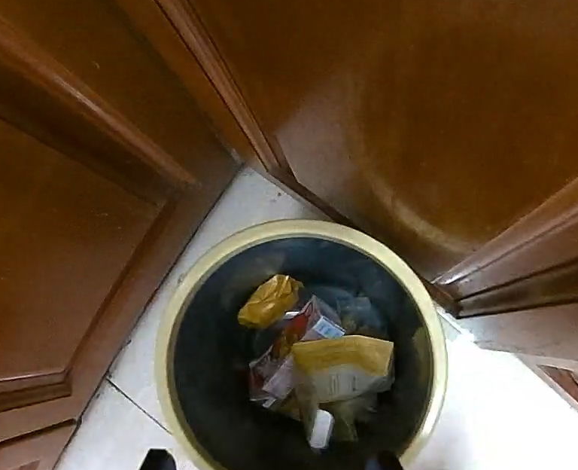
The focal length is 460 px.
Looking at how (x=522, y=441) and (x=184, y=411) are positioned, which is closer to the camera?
(x=184, y=411)

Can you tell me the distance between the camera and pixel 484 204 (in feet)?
0.69

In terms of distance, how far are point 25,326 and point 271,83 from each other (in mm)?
310

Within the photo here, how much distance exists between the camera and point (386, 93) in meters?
0.18

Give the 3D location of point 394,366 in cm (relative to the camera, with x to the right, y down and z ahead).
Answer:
(11.7, 14.0, 48.1)

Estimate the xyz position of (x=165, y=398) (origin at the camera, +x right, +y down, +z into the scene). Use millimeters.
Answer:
(-106, 137, 366)

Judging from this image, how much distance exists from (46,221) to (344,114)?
0.25 m

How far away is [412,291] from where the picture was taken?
36.1 cm

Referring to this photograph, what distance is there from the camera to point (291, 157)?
1.344 feet

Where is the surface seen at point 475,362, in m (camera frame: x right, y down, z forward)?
(0.242, 0.155, 0.545)

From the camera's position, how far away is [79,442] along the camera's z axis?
605mm

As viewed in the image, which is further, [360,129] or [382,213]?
[382,213]

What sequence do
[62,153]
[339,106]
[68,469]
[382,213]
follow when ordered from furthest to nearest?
[68,469], [382,213], [62,153], [339,106]

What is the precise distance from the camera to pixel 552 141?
0.12 metres

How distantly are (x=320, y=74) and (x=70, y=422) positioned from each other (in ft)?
1.83

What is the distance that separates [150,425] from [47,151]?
0.45 meters

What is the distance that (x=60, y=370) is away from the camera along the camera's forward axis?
0.47 metres

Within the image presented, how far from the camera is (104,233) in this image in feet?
1.40

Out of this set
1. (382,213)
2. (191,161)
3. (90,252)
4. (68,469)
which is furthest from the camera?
(68,469)

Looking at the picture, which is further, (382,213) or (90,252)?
(90,252)

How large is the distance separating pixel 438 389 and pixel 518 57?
298 millimetres

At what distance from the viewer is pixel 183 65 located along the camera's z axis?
0.33 meters

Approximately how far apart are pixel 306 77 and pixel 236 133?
0.23 meters
